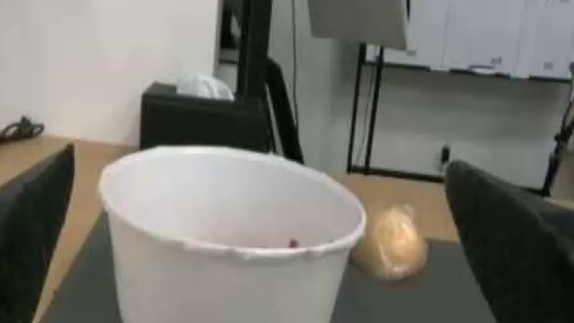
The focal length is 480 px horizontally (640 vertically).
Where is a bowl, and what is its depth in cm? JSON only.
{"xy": [232, 259], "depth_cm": 31.5}
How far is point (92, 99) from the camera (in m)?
0.882
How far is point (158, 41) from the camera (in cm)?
86.2
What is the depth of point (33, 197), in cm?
10.3
